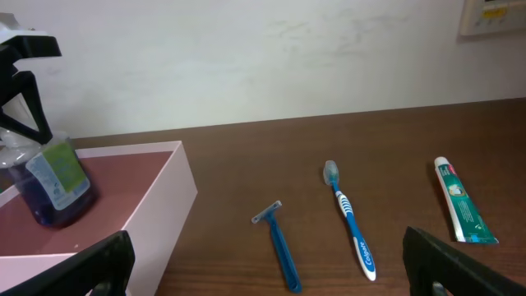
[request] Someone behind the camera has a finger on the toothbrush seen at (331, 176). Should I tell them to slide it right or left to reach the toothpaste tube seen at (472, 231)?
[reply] right
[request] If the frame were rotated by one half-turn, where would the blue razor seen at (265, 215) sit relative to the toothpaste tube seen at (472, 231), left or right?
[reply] right
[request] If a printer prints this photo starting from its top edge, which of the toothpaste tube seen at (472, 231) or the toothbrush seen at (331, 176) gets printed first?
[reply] the toothbrush
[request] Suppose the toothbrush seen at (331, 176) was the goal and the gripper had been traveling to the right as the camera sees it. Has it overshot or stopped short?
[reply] stopped short
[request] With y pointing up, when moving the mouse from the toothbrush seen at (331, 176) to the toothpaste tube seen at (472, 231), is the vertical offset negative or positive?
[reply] negative
